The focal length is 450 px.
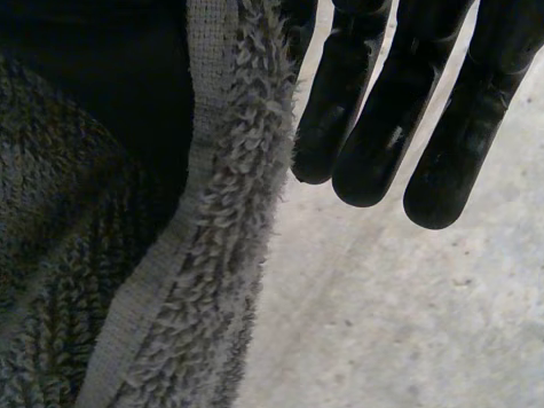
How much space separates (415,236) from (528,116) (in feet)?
0.890

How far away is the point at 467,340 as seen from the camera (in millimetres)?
613

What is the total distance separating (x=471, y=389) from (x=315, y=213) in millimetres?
342

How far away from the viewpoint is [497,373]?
58.9 centimetres

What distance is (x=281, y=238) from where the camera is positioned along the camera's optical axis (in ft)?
2.419

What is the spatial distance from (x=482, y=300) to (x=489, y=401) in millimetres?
135

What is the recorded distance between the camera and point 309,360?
2.168 ft

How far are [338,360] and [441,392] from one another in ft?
0.485

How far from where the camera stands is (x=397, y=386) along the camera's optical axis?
61.7 cm

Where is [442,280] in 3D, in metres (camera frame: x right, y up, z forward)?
(0.252, -0.112, 0.650)

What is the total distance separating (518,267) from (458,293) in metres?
0.093

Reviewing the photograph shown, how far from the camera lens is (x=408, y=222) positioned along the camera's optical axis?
69.4cm

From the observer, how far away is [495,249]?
0.645m

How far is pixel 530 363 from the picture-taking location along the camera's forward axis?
0.582 m

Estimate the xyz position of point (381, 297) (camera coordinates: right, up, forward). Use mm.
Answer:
(165, -140, 664)

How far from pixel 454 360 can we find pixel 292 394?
236mm

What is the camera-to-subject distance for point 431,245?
2.201 ft

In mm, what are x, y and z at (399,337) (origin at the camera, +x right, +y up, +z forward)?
(184, -193, 639)
